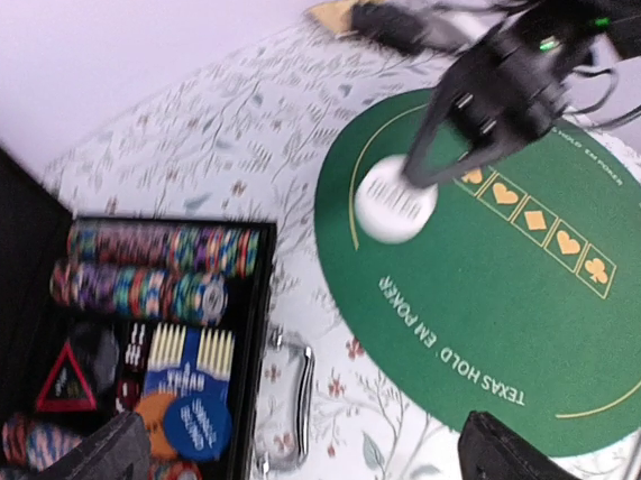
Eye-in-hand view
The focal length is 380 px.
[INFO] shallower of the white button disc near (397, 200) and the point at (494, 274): the white button disc near (397, 200)
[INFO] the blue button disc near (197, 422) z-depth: 0.228m
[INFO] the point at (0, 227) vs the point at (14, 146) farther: the point at (14, 146)
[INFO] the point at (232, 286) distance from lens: 0.303m
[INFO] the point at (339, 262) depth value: 0.338m
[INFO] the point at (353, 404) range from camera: 0.271m
